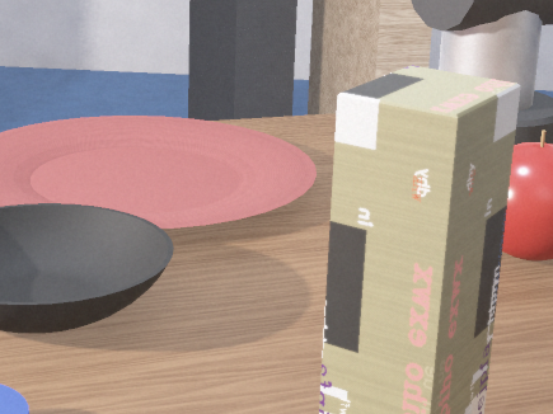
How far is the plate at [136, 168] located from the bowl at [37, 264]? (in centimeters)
19.6 centimetres

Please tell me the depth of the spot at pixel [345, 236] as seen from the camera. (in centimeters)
34.7 centimetres

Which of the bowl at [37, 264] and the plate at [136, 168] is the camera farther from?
The plate

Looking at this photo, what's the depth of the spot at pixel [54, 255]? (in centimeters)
68.1 centimetres

